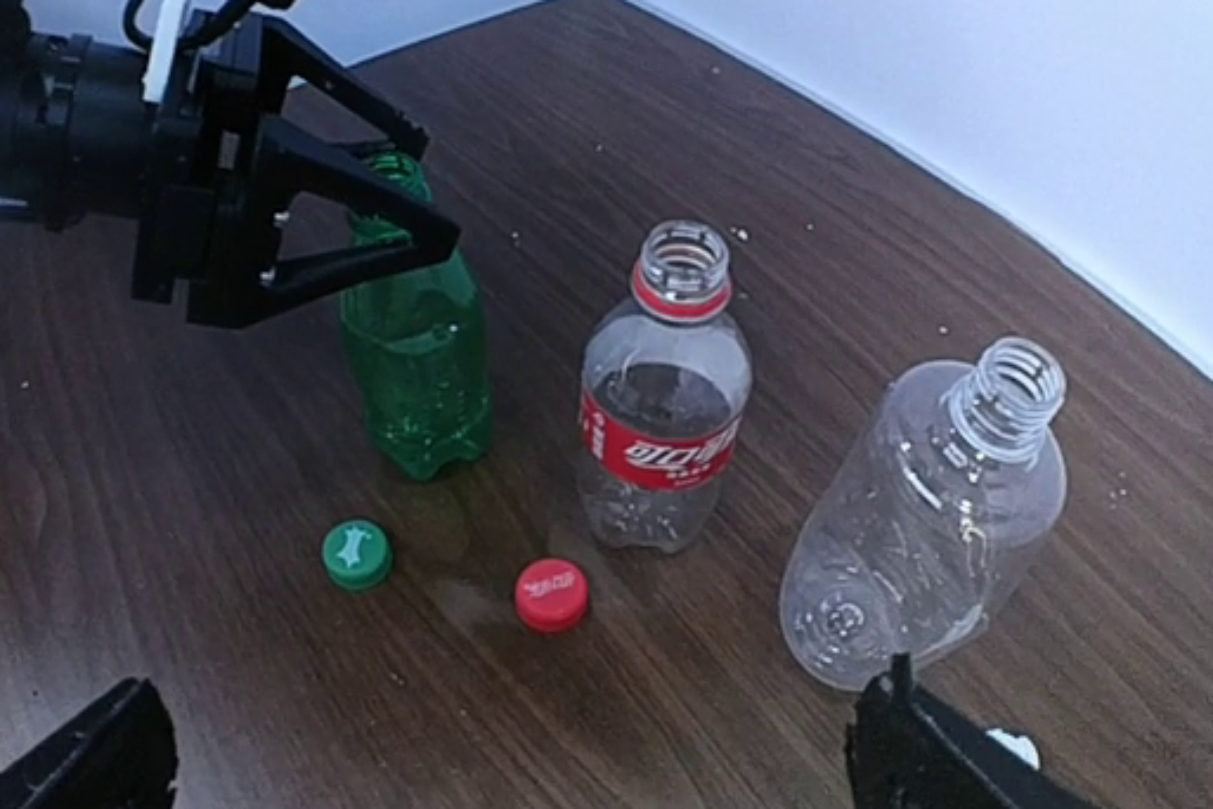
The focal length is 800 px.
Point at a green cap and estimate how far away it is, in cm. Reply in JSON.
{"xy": [355, 557], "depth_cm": 33.0}
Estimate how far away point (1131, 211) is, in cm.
41.7
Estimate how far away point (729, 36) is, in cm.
69.0
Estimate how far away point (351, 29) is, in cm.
69.7
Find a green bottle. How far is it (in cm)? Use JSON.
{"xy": [417, 348], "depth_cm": 30.2}
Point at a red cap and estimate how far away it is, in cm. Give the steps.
Pixel: (552, 592)
Edges: (516, 597), (589, 597)
Size in pixels = 589 - 516 = 73 px
True size ≈ 3.0 cm
Distance from the camera = focal length × true size / size in pixels = 800 × 3.0 / 73 = 32.9 cm
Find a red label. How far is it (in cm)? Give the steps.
Pixel: (658, 455)
Edges: (585, 435), (730, 459)
Size in pixels = √((730 - 585)² + (459 - 435)²) = 147 px
True size ≈ 5.5 cm
Distance from the camera = focal length × true size / size in pixels = 800 × 5.5 / 147 = 29.9 cm
